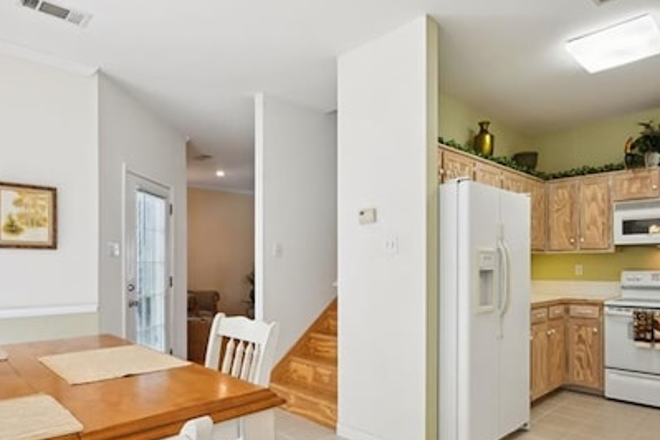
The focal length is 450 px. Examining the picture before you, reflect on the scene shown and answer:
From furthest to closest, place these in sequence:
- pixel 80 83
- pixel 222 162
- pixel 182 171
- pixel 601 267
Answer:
pixel 222 162, pixel 182 171, pixel 601 267, pixel 80 83

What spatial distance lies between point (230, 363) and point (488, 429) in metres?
1.79

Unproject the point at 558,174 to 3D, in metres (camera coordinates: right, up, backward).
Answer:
(2.39, 0.46, -4.63)

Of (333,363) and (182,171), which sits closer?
(333,363)

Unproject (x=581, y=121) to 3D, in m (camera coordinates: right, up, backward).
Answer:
(2.63, 1.00, -4.66)

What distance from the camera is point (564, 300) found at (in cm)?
411

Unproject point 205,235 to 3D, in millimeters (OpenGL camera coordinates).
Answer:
(-2234, -334, -8404)

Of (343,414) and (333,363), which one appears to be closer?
(343,414)

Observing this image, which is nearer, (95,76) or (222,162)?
(95,76)

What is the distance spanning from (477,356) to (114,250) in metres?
3.03

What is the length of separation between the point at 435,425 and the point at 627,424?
1.69m

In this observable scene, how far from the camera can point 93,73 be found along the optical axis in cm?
374

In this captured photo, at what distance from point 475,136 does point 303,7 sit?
198cm

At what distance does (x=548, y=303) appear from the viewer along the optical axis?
12.8 ft

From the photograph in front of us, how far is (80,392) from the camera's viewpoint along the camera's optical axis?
1264 millimetres

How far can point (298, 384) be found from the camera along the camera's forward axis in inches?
156

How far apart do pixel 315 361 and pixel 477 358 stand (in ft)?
5.63

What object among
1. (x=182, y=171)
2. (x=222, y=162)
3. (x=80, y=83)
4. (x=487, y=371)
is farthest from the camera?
(x=222, y=162)

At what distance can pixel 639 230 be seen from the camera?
156 inches

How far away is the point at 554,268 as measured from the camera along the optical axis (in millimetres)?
4853

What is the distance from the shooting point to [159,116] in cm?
492

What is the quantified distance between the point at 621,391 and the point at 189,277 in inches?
267

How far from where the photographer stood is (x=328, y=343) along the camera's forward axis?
163 inches
